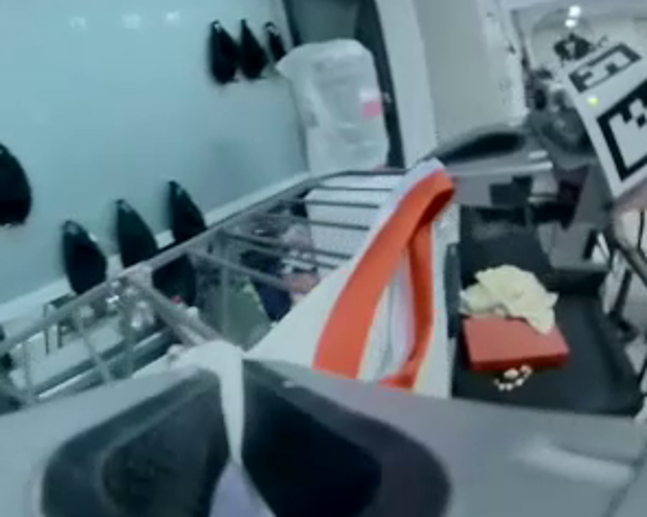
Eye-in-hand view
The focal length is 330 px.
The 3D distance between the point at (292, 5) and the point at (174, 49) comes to 27.3 in.
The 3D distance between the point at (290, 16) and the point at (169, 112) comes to 33.1 in.
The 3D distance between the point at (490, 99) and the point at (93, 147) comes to 88.1 in.
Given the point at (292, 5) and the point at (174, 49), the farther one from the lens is the point at (292, 5).
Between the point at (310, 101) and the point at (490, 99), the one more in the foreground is the point at (310, 101).
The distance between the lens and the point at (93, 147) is 32.7 in.
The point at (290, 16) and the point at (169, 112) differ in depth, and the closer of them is the point at (169, 112).
